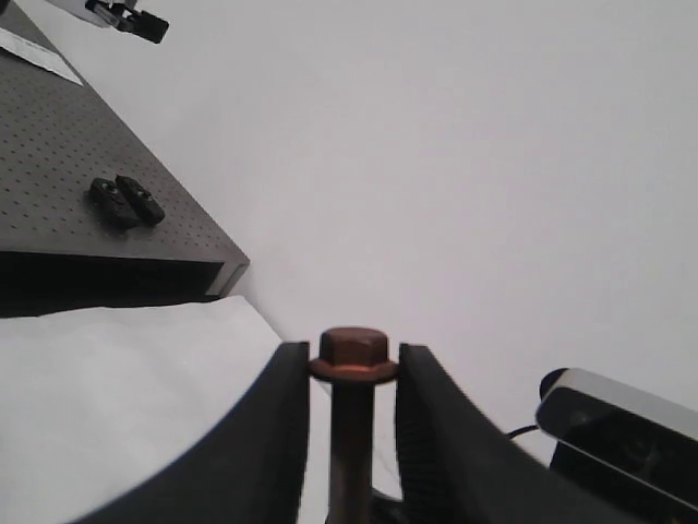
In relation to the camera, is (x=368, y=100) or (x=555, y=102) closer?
(x=555, y=102)

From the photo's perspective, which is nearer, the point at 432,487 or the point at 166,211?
the point at 432,487

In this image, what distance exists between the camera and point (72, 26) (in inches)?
42.17

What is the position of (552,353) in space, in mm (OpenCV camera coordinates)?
(253, 143, 677)

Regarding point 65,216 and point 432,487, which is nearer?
point 432,487

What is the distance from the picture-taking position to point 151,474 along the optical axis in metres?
0.51

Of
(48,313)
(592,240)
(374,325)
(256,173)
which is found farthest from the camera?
(256,173)

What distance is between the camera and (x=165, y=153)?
960 mm

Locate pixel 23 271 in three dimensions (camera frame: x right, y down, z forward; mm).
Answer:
(-346, 34, 577)

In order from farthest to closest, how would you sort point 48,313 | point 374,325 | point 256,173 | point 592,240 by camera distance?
point 256,173
point 374,325
point 592,240
point 48,313

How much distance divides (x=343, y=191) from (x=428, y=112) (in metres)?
0.17

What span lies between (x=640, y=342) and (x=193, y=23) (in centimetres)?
84.0

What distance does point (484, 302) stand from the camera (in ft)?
2.34

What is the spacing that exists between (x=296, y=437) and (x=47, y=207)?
0.65m

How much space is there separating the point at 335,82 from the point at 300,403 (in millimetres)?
767

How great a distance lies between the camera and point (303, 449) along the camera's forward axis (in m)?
0.11

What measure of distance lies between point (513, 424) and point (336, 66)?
1.844 ft

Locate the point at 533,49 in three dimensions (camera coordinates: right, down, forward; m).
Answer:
(0.235, -0.242, 0.694)

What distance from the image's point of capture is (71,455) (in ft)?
1.56

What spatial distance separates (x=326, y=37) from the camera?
0.82m

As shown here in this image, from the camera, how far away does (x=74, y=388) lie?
53.5 cm

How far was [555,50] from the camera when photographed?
26.86 inches

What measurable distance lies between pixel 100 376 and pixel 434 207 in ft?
1.50
